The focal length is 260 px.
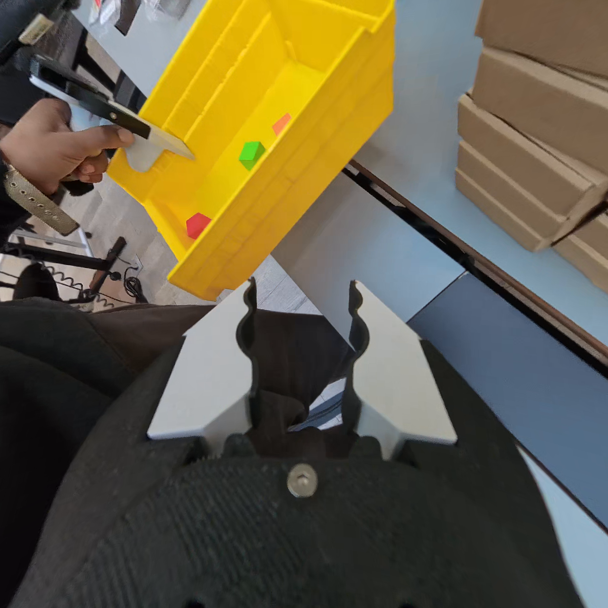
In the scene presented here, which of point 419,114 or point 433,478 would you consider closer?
point 433,478

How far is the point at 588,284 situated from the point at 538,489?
288 millimetres

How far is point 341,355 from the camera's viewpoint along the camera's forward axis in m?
0.71

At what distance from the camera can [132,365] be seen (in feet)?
0.85

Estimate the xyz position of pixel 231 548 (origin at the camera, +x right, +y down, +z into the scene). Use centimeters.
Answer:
(-1.2, 4.0, 4.1)

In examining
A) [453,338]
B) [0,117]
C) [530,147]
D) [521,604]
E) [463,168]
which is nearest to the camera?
[521,604]

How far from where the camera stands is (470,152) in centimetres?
21.6

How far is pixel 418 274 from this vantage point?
306 millimetres

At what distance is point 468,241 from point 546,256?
0.224 feet

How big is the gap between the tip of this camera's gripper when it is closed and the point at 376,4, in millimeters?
235

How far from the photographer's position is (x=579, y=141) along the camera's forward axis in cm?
13.7

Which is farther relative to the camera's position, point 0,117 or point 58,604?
point 0,117

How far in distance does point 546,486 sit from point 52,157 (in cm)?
58.7

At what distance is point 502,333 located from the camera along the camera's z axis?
262mm

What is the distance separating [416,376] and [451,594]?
4.6 cm

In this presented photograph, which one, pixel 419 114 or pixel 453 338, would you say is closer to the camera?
pixel 453 338

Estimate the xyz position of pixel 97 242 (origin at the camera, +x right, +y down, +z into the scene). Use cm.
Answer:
(-177.3, -52.9, 219.3)

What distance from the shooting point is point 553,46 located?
0.12 meters

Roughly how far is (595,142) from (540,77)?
0.04 metres

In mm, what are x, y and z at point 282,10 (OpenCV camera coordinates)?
(-24, -324, 282)

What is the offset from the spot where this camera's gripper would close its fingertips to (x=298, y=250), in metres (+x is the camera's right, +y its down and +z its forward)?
(-0.008, -0.065, 0.231)

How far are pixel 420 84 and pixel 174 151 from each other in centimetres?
32.0

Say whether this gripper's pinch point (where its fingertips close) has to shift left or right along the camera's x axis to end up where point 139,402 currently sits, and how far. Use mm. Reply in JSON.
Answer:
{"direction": "left", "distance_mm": 44}

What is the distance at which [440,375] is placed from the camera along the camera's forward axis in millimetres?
77

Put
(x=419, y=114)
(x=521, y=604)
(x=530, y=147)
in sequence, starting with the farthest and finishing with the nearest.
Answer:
1. (x=419, y=114)
2. (x=530, y=147)
3. (x=521, y=604)

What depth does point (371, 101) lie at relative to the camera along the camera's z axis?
240mm

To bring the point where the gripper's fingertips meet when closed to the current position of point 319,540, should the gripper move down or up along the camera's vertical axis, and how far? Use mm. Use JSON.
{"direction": "down", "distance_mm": 54}
